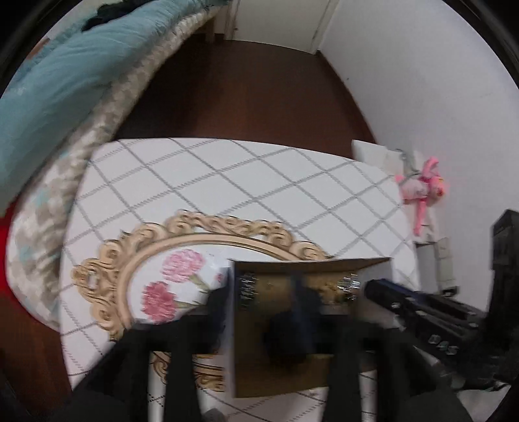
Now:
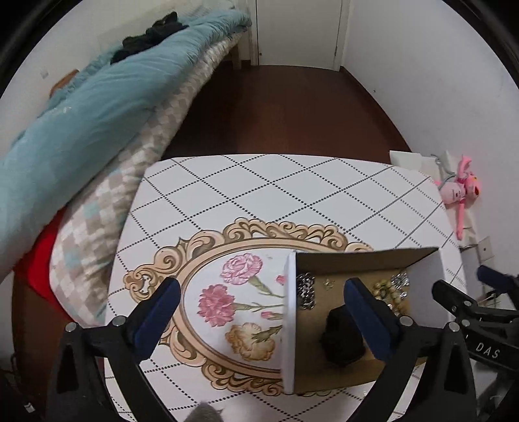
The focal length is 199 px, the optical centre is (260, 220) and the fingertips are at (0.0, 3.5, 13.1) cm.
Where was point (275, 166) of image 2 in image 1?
[224, 154]
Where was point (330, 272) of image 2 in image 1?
[273, 272]
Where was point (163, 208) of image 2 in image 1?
[107, 196]
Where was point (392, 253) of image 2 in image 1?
[341, 262]
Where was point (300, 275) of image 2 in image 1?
[241, 276]
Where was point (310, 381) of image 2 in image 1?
[252, 385]
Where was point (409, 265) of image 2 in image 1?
[360, 268]
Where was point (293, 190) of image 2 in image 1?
[240, 182]
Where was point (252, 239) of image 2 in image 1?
[194, 234]
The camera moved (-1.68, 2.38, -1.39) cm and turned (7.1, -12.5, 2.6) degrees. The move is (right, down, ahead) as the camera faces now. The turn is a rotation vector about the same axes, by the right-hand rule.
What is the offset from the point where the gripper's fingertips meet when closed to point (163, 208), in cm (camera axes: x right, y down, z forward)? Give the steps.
Match in image 1: (107, 196)
Lens distortion: too large to triangulate
Depth by eye ~ 27.0 cm
Right of the camera ~ -14.4 cm
Down from the camera ~ -1.8 cm
From the fingertips = (right, down, depth) - fingertips = (-14.4, -1.8, 27.0) - (0.0, 3.5, 13.1) = (-14.4, -5.3, 13.9) cm
Would the fingertips close on that exact spot? no
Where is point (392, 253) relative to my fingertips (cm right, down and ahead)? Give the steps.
Match in image 1: (341, 262)
Lens distortion: too large to triangulate
Depth by eye ~ 16.6 cm
Right of the camera ~ 13.2 cm
Down from the camera ~ 3.3 cm
From the fingertips = (right, down, depth) - fingertips = (13.2, 3.3, 16.6) - (0.0, 3.5, 13.1) = (13.2, -0.2, 3.5) cm
Would the fingertips close on that exact spot? no
